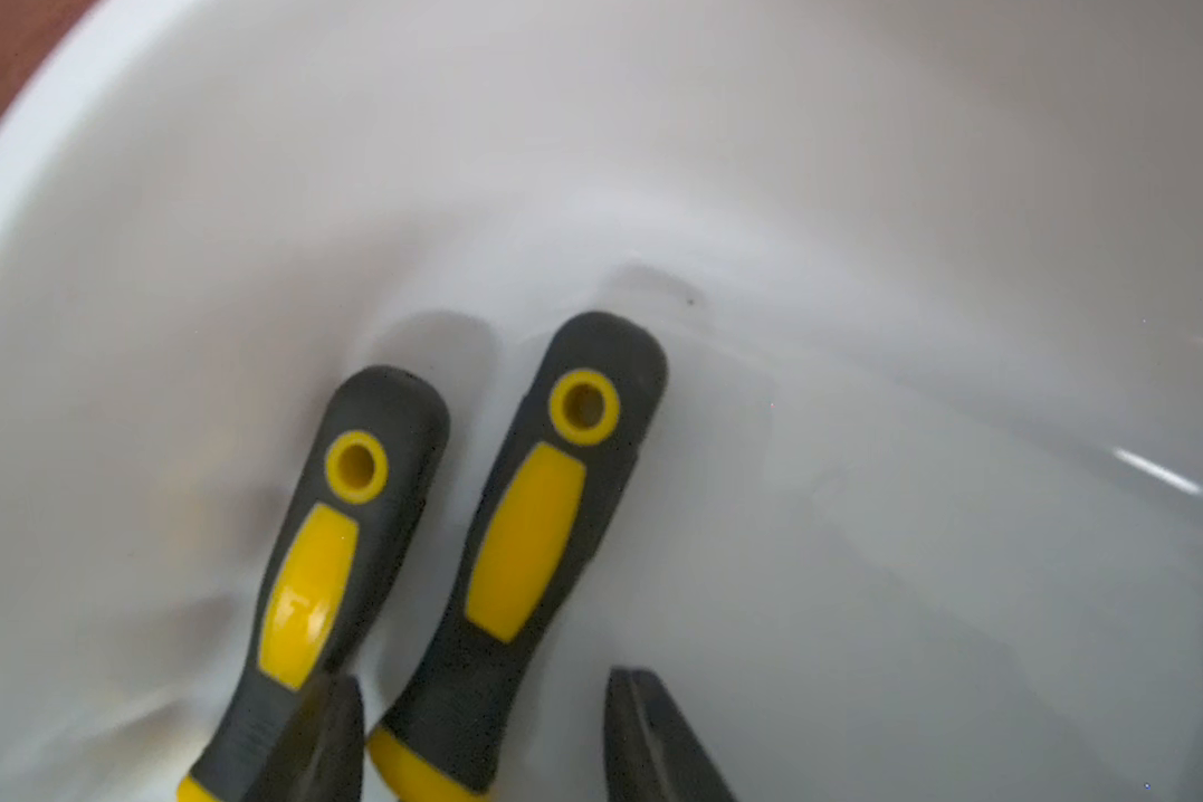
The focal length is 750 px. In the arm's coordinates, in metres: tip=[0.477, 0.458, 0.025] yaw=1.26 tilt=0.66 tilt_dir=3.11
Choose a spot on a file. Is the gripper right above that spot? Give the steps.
File: at (522, 554)
Going straight down, the gripper lands at: (505, 730)
Offset right in the picture ≈ 0.004 m
Offset up in the picture ≈ 0.021 m
Picture right, in the arm's axes = (cos(yaw), sin(yaw)) = (cos(1.26), sin(1.26)) = (0.306, 0.952)
Picture up, in the arm's axes = (-sin(yaw), cos(yaw)) = (-0.952, 0.306)
Move = offset right * picture right + offset up * picture up = 0.004 * (0.306, 0.952) + 0.021 * (-0.952, 0.306) = (-0.019, 0.010) m
New position = tip + move = (0.477, 0.458) + (-0.019, 0.010) = (0.458, 0.468) m
Distance to move = sqrt((-0.019)^2 + 0.010^2) = 0.021 m
Lined up (within 0.02 m)? 0.021 >= 0.02, so no
